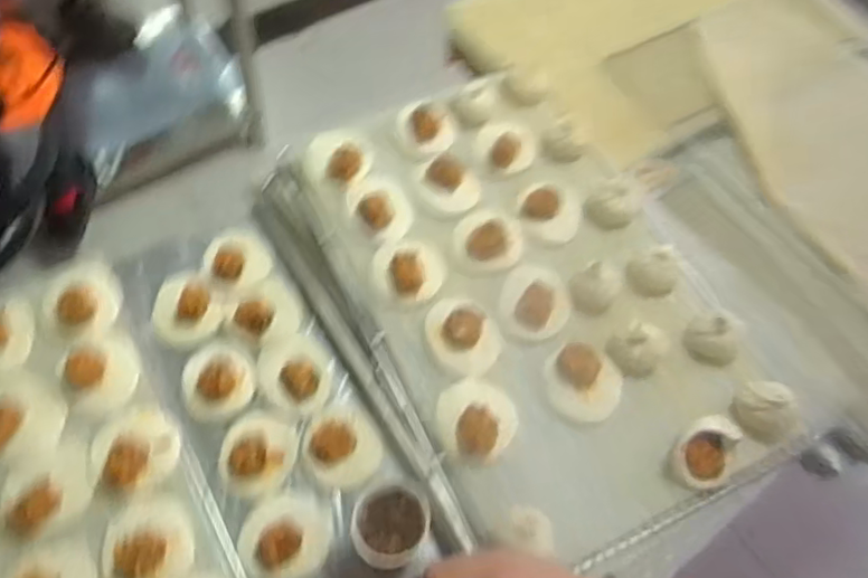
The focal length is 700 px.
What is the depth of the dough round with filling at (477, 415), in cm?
73.1
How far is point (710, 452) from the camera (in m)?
0.69
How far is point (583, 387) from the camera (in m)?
0.74
